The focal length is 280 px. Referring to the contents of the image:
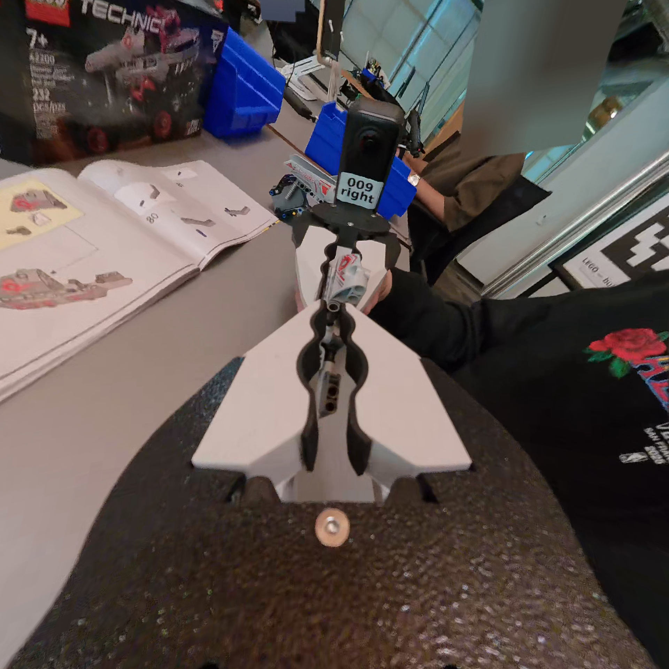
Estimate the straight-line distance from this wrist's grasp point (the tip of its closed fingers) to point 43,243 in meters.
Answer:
0.216

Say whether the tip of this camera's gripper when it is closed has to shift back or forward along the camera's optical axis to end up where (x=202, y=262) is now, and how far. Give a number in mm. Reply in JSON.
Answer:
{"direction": "forward", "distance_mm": 118}

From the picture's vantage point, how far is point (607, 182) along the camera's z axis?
9.673 feet

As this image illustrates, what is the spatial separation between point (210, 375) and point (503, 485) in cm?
20.7

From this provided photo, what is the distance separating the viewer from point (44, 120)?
0.728ft

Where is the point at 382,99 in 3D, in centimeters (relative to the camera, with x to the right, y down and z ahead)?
(39.9, -193.9, 232.0)

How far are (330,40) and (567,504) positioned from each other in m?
1.363

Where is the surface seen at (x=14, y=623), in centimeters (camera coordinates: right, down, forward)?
(-12.7, 11.5, 11.2)

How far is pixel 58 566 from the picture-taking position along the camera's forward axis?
126 millimetres

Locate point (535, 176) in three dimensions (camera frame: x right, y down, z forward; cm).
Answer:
(269.1, -210.9, 375.4)

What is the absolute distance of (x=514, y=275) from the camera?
3412mm

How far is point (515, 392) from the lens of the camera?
0.294m

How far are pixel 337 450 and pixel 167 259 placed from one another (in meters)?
0.223

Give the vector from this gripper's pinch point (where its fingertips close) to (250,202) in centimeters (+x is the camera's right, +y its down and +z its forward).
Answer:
(-12.0, -17.5, 24.9)

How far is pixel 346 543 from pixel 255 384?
0.162 feet

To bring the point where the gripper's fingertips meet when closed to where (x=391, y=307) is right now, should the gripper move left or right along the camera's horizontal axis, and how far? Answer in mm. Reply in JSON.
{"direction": "right", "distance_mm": 71}

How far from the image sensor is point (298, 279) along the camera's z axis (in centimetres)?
19.2

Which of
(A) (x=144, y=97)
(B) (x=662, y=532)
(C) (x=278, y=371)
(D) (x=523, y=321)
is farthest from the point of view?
(D) (x=523, y=321)

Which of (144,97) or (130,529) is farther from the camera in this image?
(144,97)

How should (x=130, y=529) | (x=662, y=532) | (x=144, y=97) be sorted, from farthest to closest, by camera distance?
1. (x=144, y=97)
2. (x=662, y=532)
3. (x=130, y=529)

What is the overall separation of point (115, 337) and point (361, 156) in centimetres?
23.6

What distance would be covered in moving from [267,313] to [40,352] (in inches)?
6.59

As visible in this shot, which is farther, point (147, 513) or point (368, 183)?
point (368, 183)

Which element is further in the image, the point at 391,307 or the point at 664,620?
the point at 391,307

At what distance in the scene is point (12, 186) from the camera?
203mm

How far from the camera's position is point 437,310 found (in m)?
0.373

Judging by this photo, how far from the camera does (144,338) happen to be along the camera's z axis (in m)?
0.206
